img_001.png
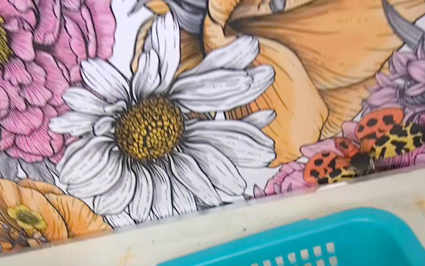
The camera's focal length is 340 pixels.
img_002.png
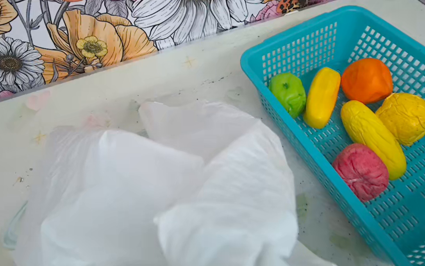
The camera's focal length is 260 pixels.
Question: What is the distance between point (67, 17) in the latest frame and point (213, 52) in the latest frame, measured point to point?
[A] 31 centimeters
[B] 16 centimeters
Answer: A

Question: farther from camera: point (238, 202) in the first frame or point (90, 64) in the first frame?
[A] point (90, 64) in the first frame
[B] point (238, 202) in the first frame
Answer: B

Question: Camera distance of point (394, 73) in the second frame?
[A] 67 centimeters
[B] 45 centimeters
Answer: B

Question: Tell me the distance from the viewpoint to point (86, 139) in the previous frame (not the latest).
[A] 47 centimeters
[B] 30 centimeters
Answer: A

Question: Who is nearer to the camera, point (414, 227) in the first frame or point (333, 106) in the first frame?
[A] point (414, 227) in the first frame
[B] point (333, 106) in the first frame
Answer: A

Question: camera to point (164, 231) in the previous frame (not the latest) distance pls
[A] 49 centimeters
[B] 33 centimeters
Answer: A

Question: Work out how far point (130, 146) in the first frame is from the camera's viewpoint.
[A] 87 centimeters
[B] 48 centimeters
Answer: B

